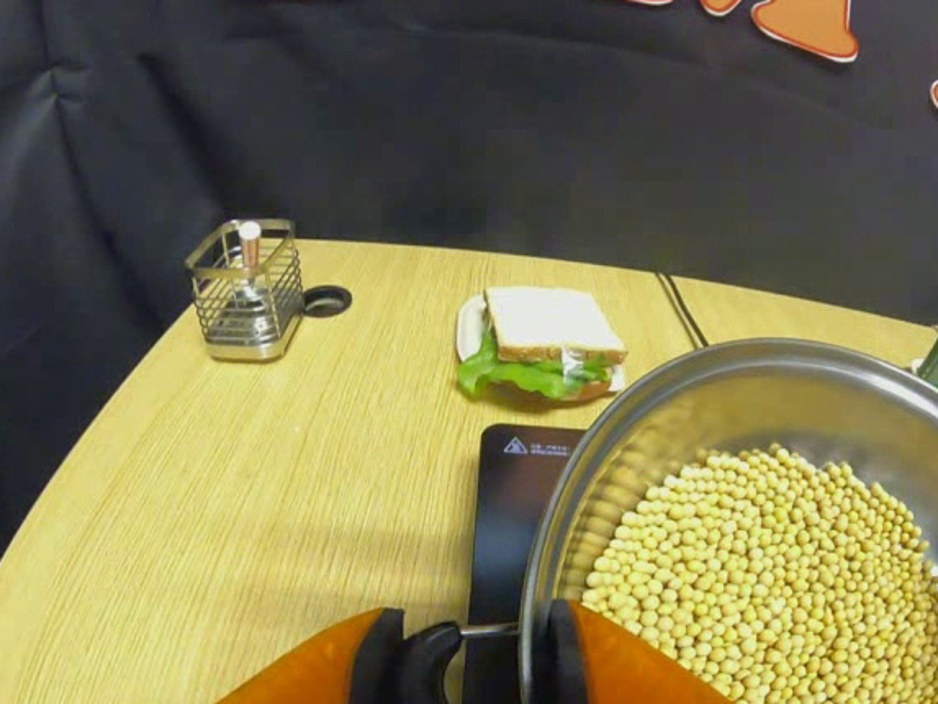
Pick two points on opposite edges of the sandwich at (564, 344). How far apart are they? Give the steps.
Physical size ~ 15.5 cm
Endpoints: (455, 339), (624, 348)
Size in pixels = sqrt((624 - 455)**2 + (348 - 339)**2) = 169 px
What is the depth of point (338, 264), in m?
0.63
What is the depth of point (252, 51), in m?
0.48
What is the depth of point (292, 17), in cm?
44.4
